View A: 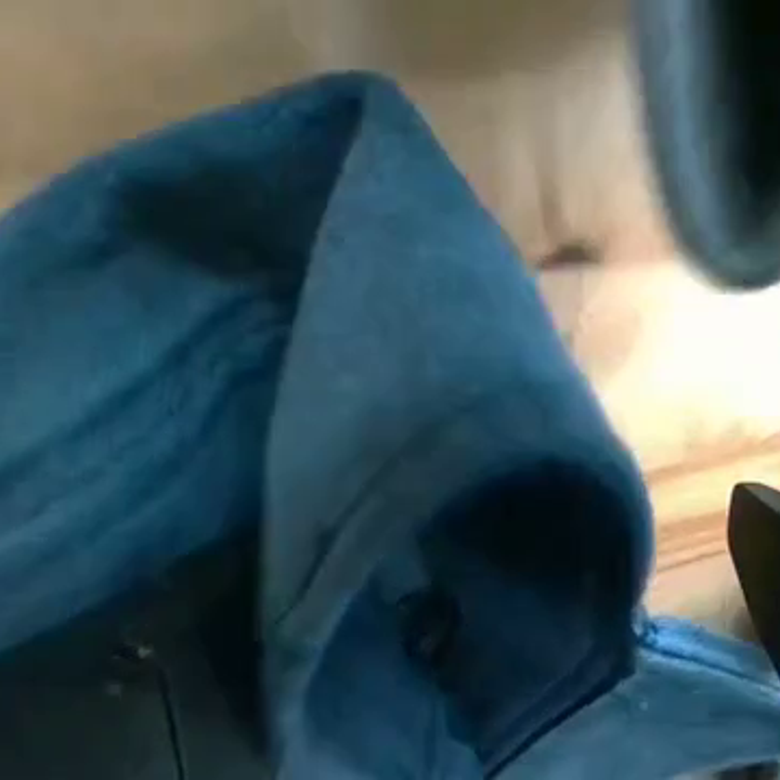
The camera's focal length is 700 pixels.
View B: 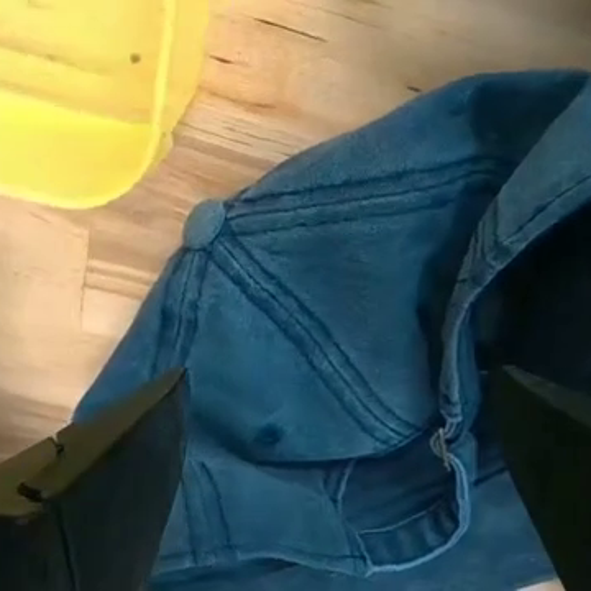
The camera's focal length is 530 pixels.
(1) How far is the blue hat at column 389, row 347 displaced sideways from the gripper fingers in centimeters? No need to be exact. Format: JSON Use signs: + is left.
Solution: {"left_cm": -2}
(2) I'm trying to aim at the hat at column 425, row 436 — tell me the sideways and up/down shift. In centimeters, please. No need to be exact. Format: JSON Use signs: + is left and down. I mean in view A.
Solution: {"left_cm": 2, "down_cm": -2}
